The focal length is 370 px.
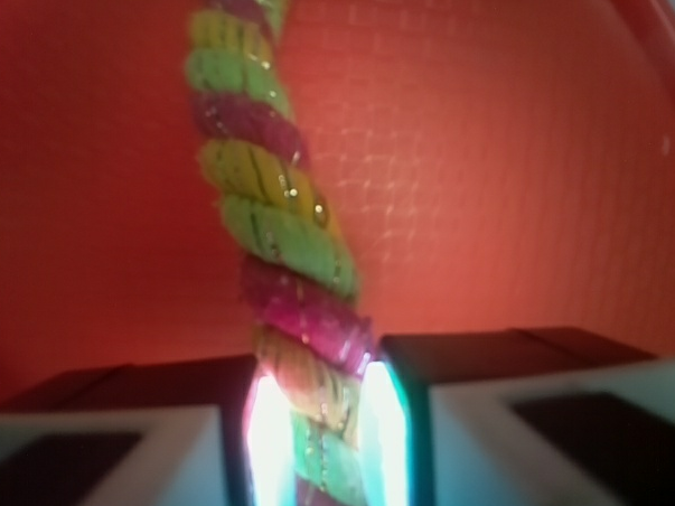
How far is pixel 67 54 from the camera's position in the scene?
0.102 meters

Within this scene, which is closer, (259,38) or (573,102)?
(259,38)

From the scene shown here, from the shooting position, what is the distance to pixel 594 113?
129 mm

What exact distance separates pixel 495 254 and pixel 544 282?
2.4 centimetres

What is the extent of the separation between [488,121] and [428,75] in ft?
0.085

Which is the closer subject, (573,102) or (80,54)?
(80,54)

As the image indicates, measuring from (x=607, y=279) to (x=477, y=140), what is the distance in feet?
0.259

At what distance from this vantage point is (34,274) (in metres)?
0.114

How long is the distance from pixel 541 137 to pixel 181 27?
0.123 metres

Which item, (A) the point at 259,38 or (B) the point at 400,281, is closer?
(A) the point at 259,38

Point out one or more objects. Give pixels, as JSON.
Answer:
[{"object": "rope", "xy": [269, 195]}]

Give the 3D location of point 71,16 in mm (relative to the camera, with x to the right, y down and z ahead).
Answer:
(-81, -72, 100)

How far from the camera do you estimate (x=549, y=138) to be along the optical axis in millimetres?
128

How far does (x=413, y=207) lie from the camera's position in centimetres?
12.7

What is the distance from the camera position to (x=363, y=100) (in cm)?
11.7

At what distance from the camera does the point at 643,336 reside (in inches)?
5.96

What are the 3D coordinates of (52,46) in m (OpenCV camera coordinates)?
(-0.087, -0.064, 0.101)

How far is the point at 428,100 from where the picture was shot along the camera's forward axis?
0.120 m
